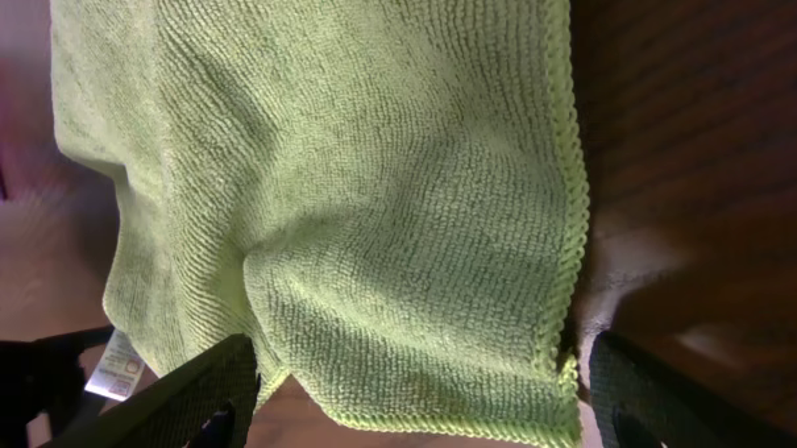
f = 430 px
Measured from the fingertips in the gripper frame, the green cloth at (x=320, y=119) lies thirty-one millimetres left, forty-one millimetres up and sixty-two millimetres forward.
